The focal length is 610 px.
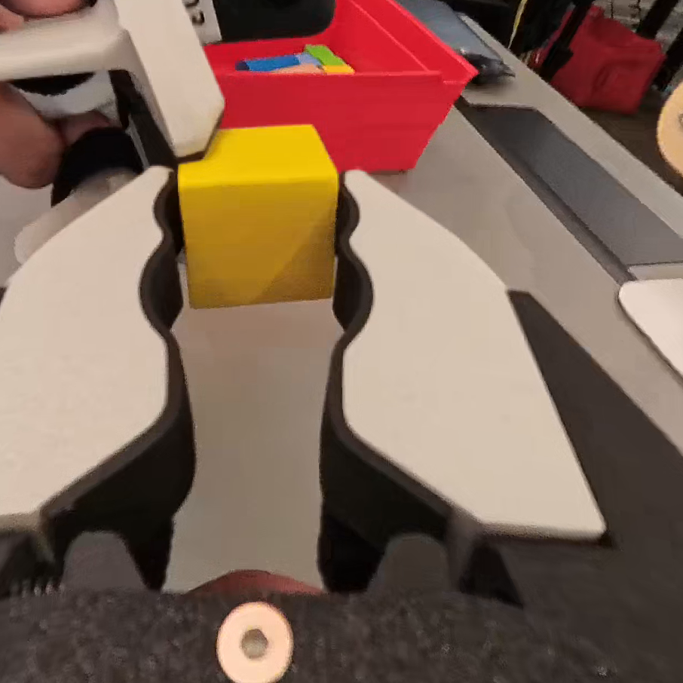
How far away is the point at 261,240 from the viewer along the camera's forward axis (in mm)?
118

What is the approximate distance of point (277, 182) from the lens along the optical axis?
0.111 m

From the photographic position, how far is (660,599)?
0.066m

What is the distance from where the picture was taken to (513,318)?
93mm

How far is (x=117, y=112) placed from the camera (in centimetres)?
19.6

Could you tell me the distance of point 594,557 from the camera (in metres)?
0.069

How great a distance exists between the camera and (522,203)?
55.3cm

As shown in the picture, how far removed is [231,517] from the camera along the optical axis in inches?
11.73
